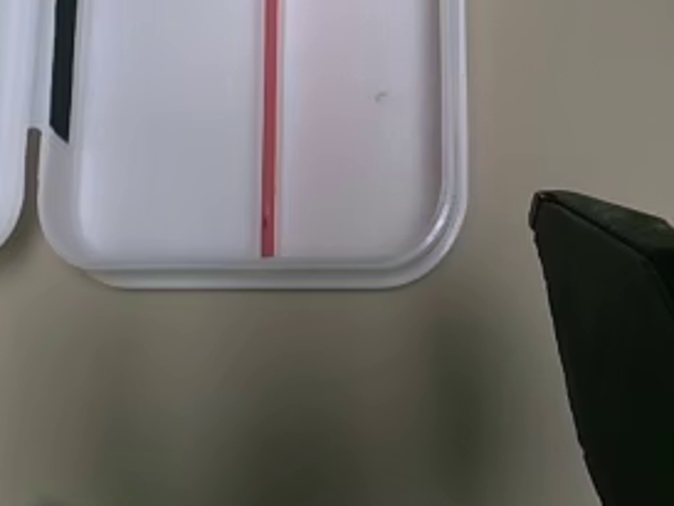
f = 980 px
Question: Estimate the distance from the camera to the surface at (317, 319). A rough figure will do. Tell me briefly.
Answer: The depth is 20 cm.

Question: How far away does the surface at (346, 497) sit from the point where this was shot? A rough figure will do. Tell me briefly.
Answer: About 19 cm.

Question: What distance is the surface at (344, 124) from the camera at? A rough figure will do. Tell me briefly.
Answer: Roughly 20 cm.

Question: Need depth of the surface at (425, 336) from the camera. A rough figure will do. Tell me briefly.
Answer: 19 cm.

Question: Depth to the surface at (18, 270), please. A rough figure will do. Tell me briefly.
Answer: About 21 cm from the camera.

